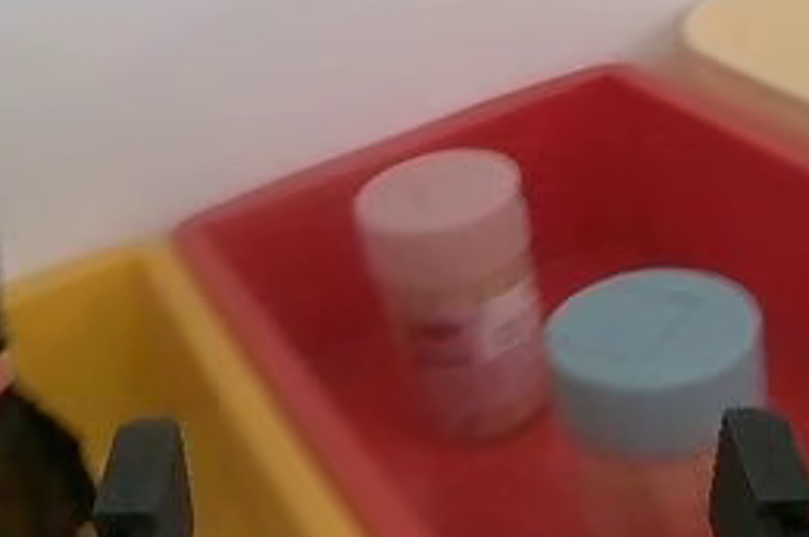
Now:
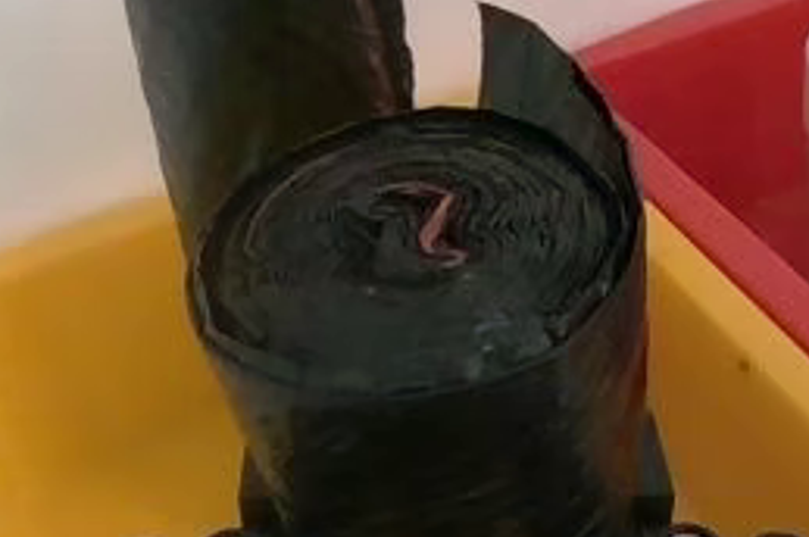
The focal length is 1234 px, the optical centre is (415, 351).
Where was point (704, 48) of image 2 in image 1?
[304, 204]
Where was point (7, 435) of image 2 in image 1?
out of view
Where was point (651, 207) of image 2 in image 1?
[221, 331]
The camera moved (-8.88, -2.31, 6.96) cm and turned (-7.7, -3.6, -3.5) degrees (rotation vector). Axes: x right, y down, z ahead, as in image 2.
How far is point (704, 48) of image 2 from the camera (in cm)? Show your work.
Same point in image 1: (304, 204)
Lens distortion: small
With the camera's turn undone = (304, 204) rotated by (7.7, 3.6, 3.5) degrees = (395, 29)
Shift in x = 395 − 704 = -309 px
Pixels from centre = 395 − 415 = -20 px
Depth = (focal length × move right − pixels from centre × move ahead) ÷ shift = (1234 × (-8.88) − (-20) × 6.96) ÷ (-309) = (-10957.92 − (-139.2)) ÷ (-309) = -10818.72 ÷ (-309) = 35.0 cm
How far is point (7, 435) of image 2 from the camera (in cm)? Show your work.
Same point in image 1: out of view, so can't triangulate
Estimated depth ≈ 34.0 cm
